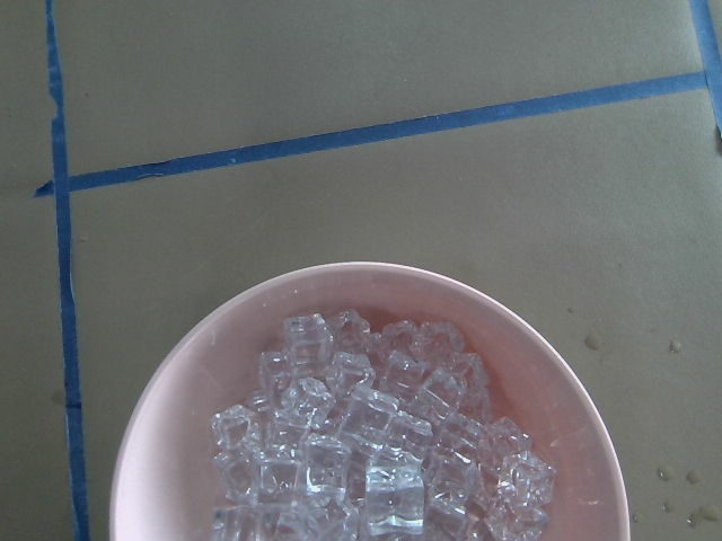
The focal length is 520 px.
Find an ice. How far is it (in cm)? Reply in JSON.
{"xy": [307, 400], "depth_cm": 26.2}
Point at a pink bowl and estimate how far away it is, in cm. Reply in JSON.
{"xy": [166, 485], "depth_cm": 24.3}
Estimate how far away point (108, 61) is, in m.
0.34
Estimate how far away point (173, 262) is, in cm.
32.5
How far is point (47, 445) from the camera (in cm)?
32.0
